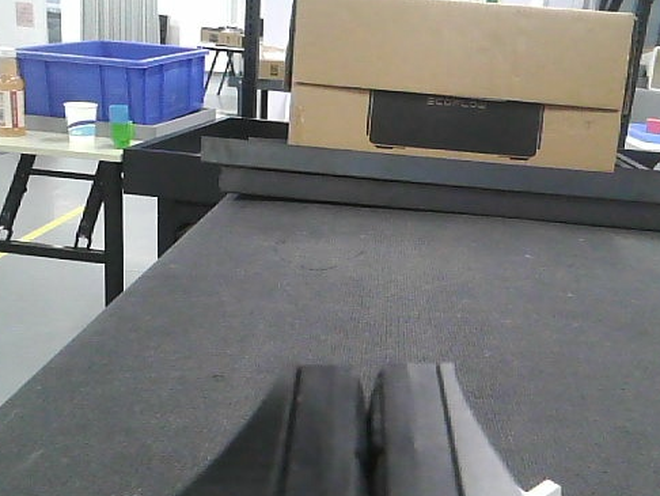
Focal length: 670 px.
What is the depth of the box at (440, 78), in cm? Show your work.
True size ≈ 46.9 cm
Endpoints: (291, 66), (624, 93)
Size in pixels = sqrt((624 - 291)^2 + (93 - 66)^2) = 334 px
Depth = focal length * true size / size in pixels = 670 * 46.9 / 334 = 94.1 cm
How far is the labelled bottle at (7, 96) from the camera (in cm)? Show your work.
True size ≈ 18.9 cm
Endpoints: (6, 47), (9, 136)
Size in pixels = sqrt((9 - 6)^2 + (136 - 47)^2) = 89 px
Depth = focal length * true size / size in pixels = 670 * 18.9 / 89 = 142.3 cm
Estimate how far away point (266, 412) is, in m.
0.097
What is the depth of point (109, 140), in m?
1.489
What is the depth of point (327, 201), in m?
0.976
